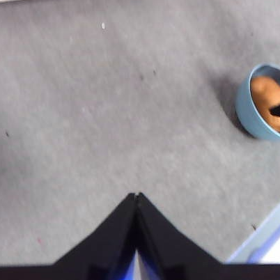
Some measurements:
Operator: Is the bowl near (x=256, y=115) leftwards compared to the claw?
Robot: No.
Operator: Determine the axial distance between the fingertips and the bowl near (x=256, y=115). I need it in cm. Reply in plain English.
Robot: The approach-axis offset between the TCP and the bowl near (x=256, y=115) is 30.6 cm.
